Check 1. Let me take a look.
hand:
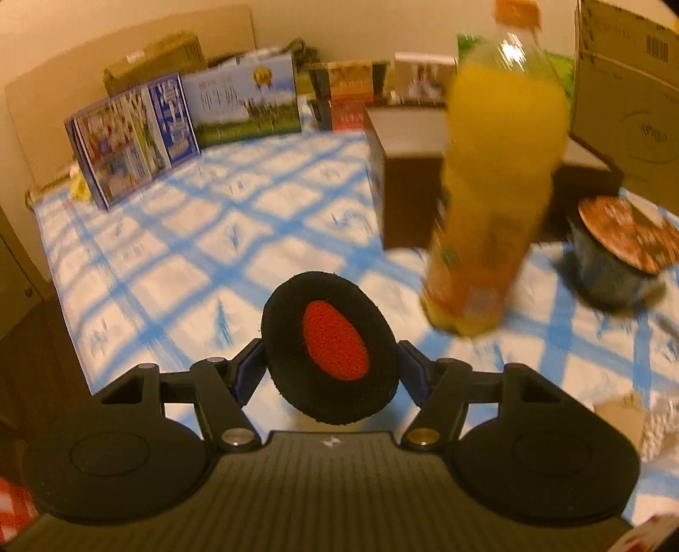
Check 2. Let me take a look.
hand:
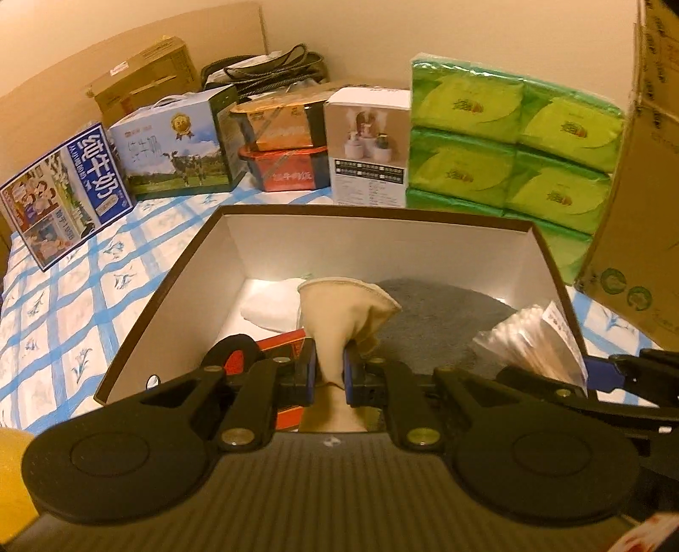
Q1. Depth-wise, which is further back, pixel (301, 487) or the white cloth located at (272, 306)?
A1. the white cloth located at (272, 306)

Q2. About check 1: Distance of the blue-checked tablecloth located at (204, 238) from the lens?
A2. 42.1 centimetres

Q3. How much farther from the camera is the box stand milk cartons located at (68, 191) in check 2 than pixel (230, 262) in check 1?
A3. 11.2 centimetres

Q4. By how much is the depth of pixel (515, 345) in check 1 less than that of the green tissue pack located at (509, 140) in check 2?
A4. 4.9 centimetres

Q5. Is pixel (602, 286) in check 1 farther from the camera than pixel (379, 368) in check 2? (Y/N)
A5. Y

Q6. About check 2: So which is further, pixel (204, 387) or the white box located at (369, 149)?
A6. the white box located at (369, 149)

